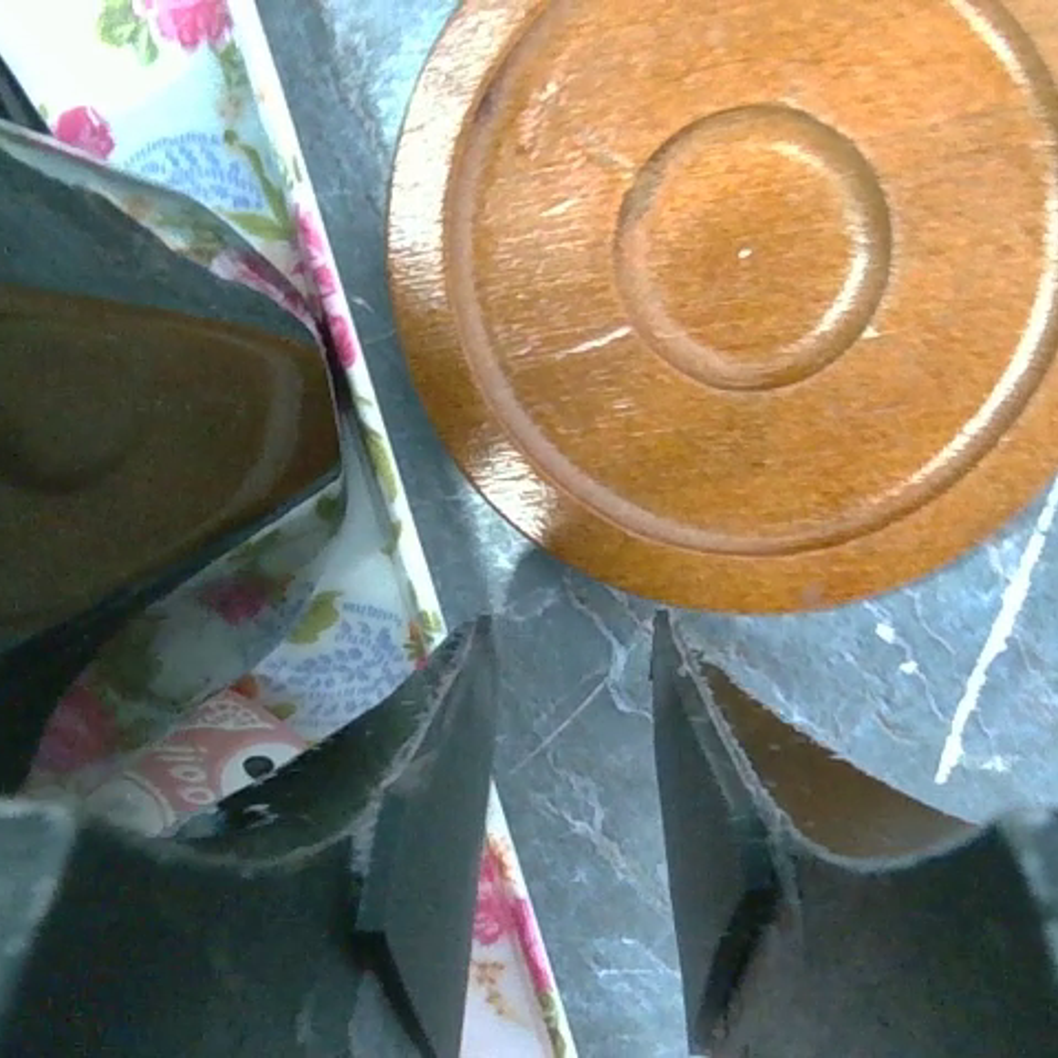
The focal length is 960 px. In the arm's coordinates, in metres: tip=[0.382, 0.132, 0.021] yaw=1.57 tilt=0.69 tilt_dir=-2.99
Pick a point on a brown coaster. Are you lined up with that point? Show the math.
Brown coaster: pixel (776, 219)
Where the gripper would land if it went straight down: (583, 612)
Gap right in the picture ≈ 0.030 m
Gap up in the picture ≈ 0.064 m
Picture right, in the arm's axes = (cos(yaw), sin(yaw)) = (cos(1.57), sin(1.57)) = (0.001, 1.000)
Picture up, in the arm's axes = (-sin(yaw), cos(yaw)) = (-1.000, 0.001)
Move = gap right × picture right + gap up × picture up = 0.030 × (0.001, 1.000) + 0.064 × (-1.000, 0.001) = (-0.064, 0.030) m
New position = tip + move = (0.382, 0.132) + (-0.064, 0.030) = (0.318, 0.162) m
Distance to move = √((-0.064)² + 0.030²) = 0.071 m
Lined up (within 0.02 m)? 0.071 ≥ 0.02, so no
